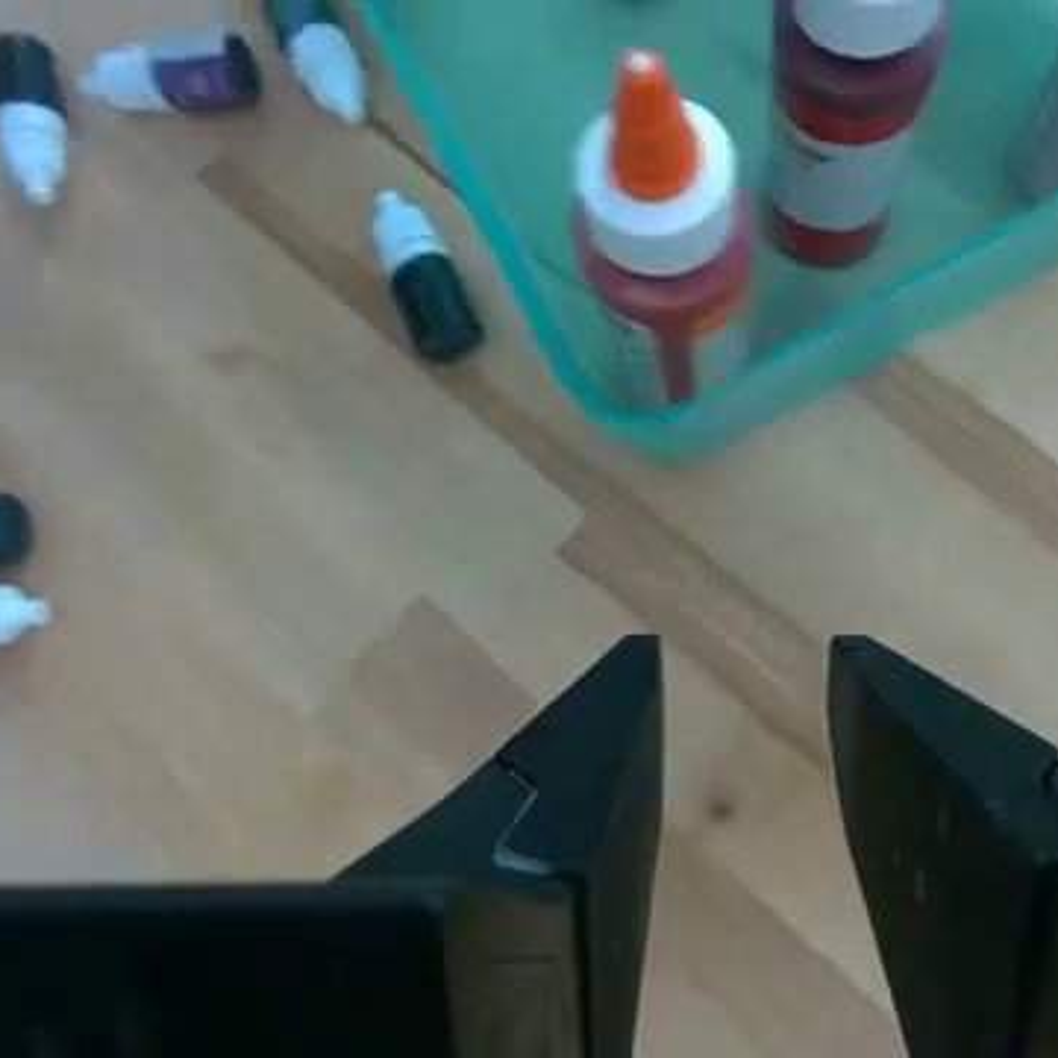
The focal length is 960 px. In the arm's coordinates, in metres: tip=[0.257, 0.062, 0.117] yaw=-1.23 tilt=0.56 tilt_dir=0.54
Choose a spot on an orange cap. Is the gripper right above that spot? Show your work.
Orange cap: at (653, 142)
Spot straight below the gripper: (783, 700)
Offset right in the picture ≈ -0.017 m
Offset up in the picture ≈ 0.084 m
Picture right, in the arm's axes = (cos(yaw), sin(yaw)) = (cos(-1.23), sin(-1.23)) = (0.334, -0.942)
Picture up, in the arm's axes = (-sin(yaw), cos(yaw)) = (0.942, 0.334)
Move = offset right × picture right + offset up × picture up = -0.017 × (0.334, -0.942) + 0.084 × (0.942, 0.334) = (0.073, 0.044) m
Goal = tip + move = (0.257, 0.062) + (0.073, 0.044) = (0.330, 0.106) m
Length of the move = √(0.073² + 0.044²) = 0.085 m
Lined up (within 0.02 m)? 0.085 ≥ 0.02, so no
